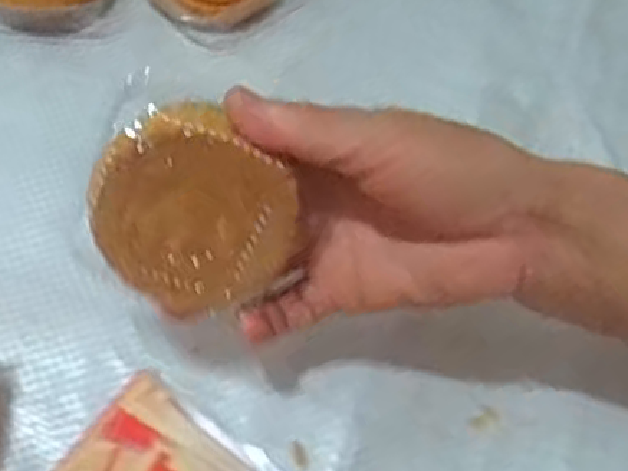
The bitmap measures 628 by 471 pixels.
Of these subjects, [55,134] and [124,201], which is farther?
[55,134]

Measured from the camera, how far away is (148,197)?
12.13 inches

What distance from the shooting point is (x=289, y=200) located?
0.32 m

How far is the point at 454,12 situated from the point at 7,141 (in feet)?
0.82

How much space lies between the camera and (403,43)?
0.50 meters

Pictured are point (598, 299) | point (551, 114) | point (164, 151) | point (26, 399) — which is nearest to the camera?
point (164, 151)

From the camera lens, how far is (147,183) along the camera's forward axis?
0.30 metres

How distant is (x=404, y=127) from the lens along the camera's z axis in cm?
31.0

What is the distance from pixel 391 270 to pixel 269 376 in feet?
0.29

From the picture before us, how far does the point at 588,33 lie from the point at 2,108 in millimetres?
306

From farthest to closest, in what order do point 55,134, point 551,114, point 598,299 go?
point 551,114 → point 55,134 → point 598,299

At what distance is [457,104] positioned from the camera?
0.48 m

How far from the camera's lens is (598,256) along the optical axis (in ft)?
1.08

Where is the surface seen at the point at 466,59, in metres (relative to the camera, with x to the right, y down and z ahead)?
(0.079, -0.093, 0.495)

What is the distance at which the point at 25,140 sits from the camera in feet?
1.42

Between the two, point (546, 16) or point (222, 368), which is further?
point (546, 16)

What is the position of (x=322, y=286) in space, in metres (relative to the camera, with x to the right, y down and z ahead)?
(0.003, 0.019, 0.346)

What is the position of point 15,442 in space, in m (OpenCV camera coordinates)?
(-0.122, 0.086, 0.369)

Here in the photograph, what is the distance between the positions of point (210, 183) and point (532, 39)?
26.1 cm

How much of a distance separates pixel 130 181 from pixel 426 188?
0.10m

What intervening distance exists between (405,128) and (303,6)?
0.21 metres

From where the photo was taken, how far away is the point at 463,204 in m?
0.31

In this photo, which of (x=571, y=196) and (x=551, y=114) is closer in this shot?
(x=571, y=196)
